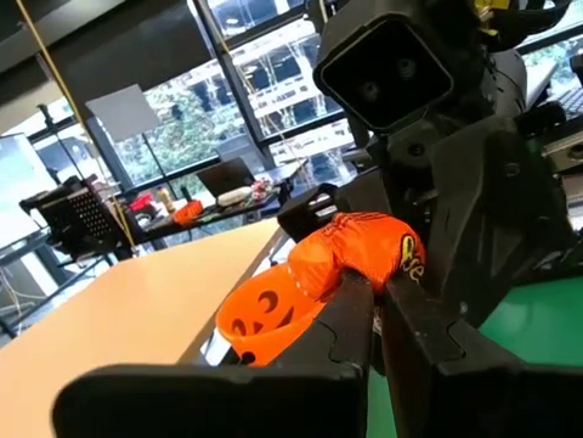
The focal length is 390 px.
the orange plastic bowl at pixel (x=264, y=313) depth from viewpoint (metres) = 0.58
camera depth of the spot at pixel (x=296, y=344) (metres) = 0.07
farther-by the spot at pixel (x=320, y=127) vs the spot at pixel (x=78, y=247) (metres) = 0.97
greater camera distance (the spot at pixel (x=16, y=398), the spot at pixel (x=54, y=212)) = spot at pixel (x=54, y=212)
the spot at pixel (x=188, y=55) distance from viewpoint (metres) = 3.37
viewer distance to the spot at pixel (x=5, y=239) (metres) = 3.54
